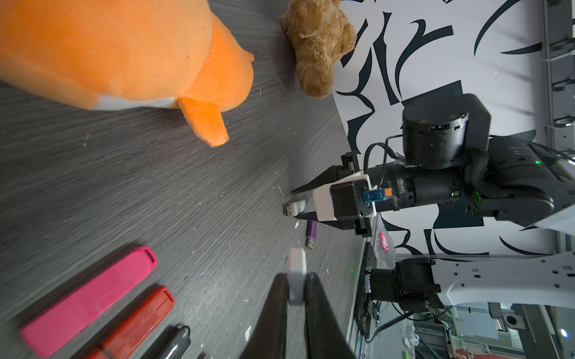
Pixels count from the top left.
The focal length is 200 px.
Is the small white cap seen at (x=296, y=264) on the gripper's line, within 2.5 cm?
yes
